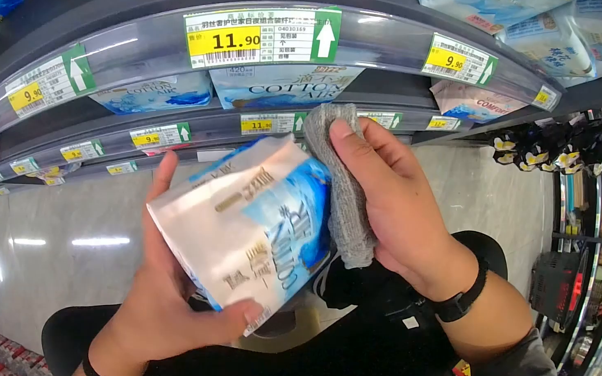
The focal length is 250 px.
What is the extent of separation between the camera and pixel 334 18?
0.421 feet

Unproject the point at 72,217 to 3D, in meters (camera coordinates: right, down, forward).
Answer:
(-0.758, 0.098, 0.577)

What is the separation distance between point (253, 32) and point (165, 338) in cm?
21.7

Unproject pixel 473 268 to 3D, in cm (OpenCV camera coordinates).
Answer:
(15.5, 7.1, 17.7)

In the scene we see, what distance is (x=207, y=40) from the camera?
122mm

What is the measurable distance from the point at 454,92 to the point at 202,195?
40.3 cm

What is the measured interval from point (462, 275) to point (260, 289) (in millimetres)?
170

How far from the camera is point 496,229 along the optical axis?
0.962m

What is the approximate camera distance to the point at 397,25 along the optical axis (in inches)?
5.44

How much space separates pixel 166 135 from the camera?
32.1 cm

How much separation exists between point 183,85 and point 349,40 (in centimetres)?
19.0

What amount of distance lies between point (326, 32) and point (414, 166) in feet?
0.392

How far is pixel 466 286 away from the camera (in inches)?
6.99

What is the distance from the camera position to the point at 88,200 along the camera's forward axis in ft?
2.003

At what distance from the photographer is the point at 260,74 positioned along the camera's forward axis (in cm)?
21.7

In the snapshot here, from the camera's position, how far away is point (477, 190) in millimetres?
917

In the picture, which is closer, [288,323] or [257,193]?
[257,193]

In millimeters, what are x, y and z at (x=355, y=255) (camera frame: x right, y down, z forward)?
(41, 50, 180)

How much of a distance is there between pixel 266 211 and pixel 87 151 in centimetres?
35.4
